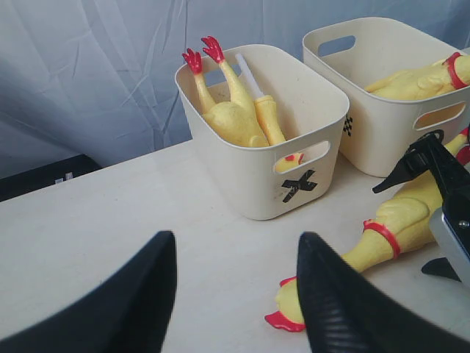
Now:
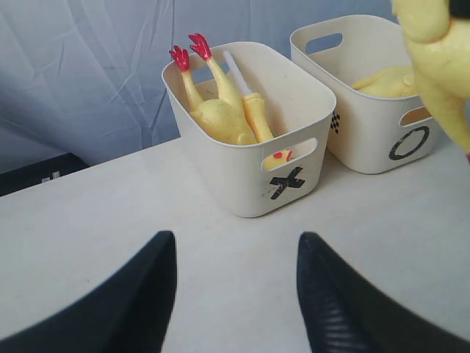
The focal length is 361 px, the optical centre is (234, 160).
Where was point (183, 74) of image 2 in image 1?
[196, 77]
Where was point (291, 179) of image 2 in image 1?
[303, 181]
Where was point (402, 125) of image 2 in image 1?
[416, 128]
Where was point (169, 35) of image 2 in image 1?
[182, 38]
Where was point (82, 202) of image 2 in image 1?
[95, 203]
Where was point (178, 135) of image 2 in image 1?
[190, 137]
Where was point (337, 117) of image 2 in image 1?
[350, 120]
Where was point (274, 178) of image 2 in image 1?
[286, 181]
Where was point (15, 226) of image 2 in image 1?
[29, 226]
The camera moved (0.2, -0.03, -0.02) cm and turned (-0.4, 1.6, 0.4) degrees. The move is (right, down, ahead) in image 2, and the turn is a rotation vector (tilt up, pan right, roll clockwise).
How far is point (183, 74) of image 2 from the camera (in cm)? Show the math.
Same point in image 1: (196, 77)
Lens distortion: small
With the camera's turn undone = (196, 77) rotated by (0.4, -1.6, -0.4) degrees = (185, 74)
Disparity in x = 185 - 183 = 2 px, too small to triangulate
Depth by eye ~ 56.6 cm
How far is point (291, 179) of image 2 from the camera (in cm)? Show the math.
Same point in image 1: (303, 181)
Lens distortion: small
With the camera's turn undone = (303, 181) rotated by (0.4, -1.6, -0.4) degrees = (293, 178)
Disparity in x = 293 - 291 = 2 px, too small to triangulate
Depth by eye ~ 48.4 cm
